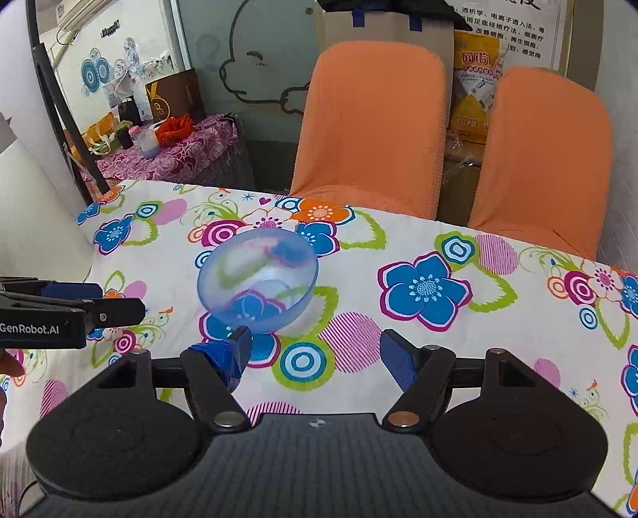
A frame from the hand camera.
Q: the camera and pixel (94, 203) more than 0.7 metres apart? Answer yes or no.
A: no
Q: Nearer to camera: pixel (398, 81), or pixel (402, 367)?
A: Pixel (402, 367) is in front.
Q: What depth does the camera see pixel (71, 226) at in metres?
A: Its depth is about 0.292 metres.
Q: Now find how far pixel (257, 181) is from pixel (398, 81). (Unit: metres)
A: Looks like 1.222 metres.
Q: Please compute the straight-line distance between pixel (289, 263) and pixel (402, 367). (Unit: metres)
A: Straight line: 0.194 metres.
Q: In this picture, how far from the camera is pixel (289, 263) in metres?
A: The camera is 0.284 metres from pixel (289, 263).
